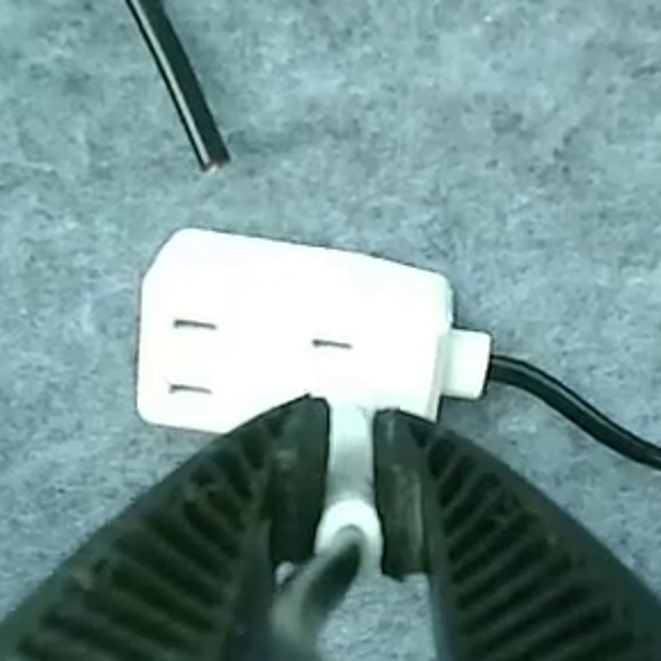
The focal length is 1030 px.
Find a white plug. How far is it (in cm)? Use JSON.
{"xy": [255, 323], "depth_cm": 16.3}
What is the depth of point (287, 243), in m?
0.17
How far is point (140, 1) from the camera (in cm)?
15.5
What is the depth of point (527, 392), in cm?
18.4
